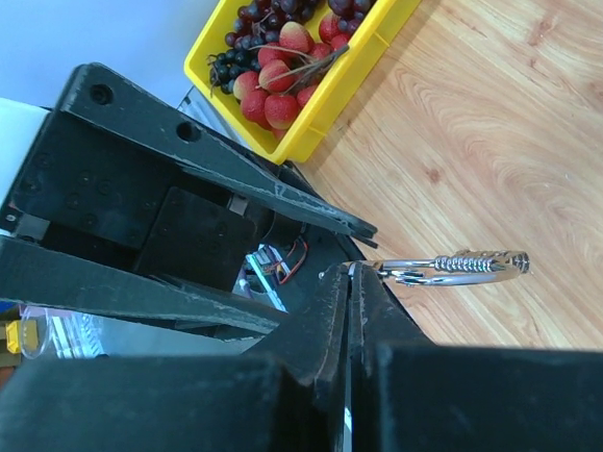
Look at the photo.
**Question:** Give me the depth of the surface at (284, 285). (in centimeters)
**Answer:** Roughly 55.3 cm from the viewpoint.

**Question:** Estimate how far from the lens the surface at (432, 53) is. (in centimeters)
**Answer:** It's about 46.8 cm away.

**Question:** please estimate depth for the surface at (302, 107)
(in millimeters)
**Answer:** Maybe 521 mm.

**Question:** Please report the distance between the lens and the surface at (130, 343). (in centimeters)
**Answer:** It's about 73.3 cm away.

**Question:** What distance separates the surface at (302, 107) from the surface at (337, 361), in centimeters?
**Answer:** Roughly 47.6 cm in a straight line.

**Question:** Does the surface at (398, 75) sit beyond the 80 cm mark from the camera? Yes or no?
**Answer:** No.

